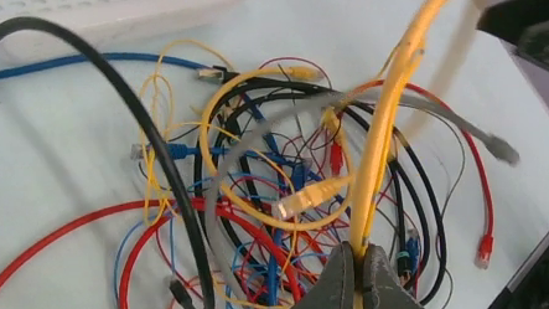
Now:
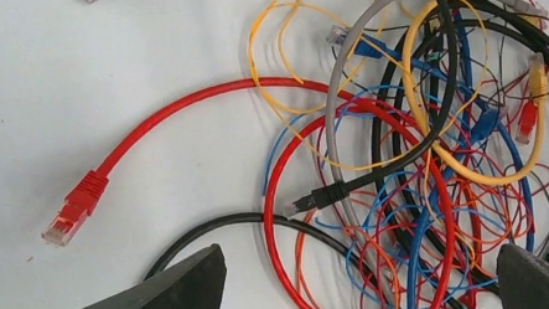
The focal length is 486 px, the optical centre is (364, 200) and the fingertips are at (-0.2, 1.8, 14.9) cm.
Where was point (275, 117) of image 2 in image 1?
[107, 242]
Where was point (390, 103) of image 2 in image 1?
[208, 194]
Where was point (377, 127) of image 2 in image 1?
[203, 218]
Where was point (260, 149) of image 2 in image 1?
[102, 273]
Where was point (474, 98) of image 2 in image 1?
[281, 161]
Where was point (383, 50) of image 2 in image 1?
[185, 151]
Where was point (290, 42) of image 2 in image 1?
[98, 176]
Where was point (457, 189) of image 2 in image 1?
[293, 240]
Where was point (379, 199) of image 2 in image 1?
[233, 272]
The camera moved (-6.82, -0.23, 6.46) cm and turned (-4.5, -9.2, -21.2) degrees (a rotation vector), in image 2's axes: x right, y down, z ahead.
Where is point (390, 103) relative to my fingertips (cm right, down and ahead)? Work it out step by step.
Same point in image 1: (208, 194)
Lens distortion: small
With the camera's turn undone = (208, 194) rotated by (4.5, 9.2, 21.2) degrees = (307, 117)
Shift in x = 307 - 390 = -83 px
Pixels from centre = 307 - 364 = -57 px
Depth = (focal length * move right - pixels from centre * move ahead) / shift = (486 * (-6.82) - (-57) * 6.46) / (-83) = (-3314.52 - (-368.22)) / (-83) = -2946.3 / (-83) = 35.5 cm
Right of the camera = (x - centre x) * depth / focal length = (390 - 364) * 35.5 / 486 = 1.9 cm
Down from the camera = (y - centre y) * depth / focal length = (103 - 200) * 35.5 / 486 = -7.1 cm
Offset = (right, down, depth) - fingertips = (1.9, -7.1, 35.5) - (-0.2, 1.8, 14.9) = (2.1, -8.9, 20.6) cm
Would closing now pinch that exact spot? no
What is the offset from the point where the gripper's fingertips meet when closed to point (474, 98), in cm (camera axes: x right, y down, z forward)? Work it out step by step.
Same point in image 1: (281, 161)
Lens distortion: small
With the camera's turn undone = (281, 161) rotated by (4.5, 9.2, 21.2) degrees = (384, 111)
Shift in x = 384 - 474 = -90 px
Pixels from centre = 384 - 364 = 20 px
Depth = (focal length * move right - pixels from centre * move ahead) / shift = (486 * (-6.82) - 20 * 6.46) / (-90) = (-3314.52 - 129.2) / (-90) = -3443.72 / (-90) = 38.3 cm
Right of the camera = (x - centre x) * depth / focal length = (474 - 364) * 38.3 / 486 = 8.7 cm
Down from the camera = (y - centre y) * depth / focal length = (98 - 200) * 38.3 / 486 = -8.0 cm
Offset = (right, down, depth) - fingertips = (8.7, -8.0, 38.3) - (-0.2, 1.8, 14.9) = (8.9, -9.8, 23.4) cm
Would closing now pinch that exact spot? no
